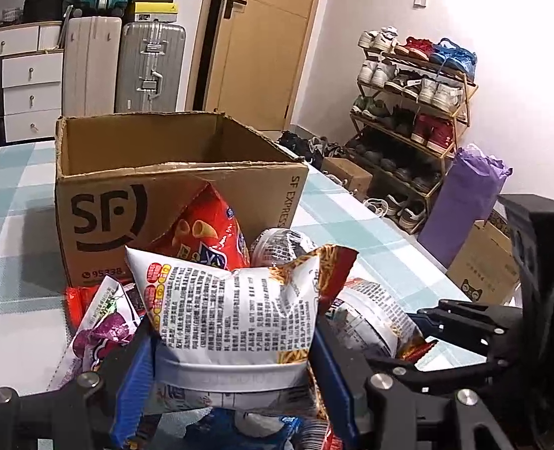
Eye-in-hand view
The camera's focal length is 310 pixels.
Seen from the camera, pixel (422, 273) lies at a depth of 48.2 cm.
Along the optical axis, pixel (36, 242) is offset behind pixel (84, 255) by 6.3 cm.
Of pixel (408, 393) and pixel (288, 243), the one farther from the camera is pixel (288, 243).
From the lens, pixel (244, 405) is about 9.3 cm away.
